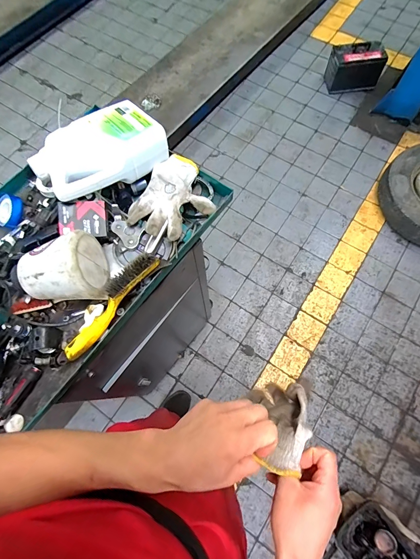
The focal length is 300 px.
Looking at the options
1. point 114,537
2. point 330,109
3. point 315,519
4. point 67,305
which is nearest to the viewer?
point 114,537

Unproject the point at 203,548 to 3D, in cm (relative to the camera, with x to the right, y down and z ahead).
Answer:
(-0.8, 32.7, 36.6)

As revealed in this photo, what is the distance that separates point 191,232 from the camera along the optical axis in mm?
652

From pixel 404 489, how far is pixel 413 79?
209.2 centimetres

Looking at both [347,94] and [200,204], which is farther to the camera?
[347,94]

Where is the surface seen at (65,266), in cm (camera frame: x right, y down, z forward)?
(-24.1, -2.1, 50.4)

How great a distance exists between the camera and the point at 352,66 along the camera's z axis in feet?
6.236

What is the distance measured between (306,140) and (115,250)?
170.4 centimetres

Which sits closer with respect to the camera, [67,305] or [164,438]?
[164,438]

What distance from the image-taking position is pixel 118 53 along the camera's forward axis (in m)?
2.191

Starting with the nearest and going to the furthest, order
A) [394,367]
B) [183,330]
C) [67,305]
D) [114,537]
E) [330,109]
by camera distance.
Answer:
[114,537] → [67,305] → [183,330] → [394,367] → [330,109]

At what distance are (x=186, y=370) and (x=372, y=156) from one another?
1.673 metres

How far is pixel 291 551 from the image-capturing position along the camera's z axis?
326 mm

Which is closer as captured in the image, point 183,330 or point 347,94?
point 183,330

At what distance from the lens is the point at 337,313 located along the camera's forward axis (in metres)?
1.515

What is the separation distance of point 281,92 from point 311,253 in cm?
120.4

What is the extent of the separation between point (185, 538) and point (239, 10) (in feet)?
9.209

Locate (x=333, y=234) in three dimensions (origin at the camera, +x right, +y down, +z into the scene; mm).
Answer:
(681, -248, 1659)

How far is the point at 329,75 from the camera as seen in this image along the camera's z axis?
1.949 m

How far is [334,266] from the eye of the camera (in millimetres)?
1597

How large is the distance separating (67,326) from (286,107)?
6.600ft

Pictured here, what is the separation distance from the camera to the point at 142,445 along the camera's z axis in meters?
0.344

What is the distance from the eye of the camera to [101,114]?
62.0cm
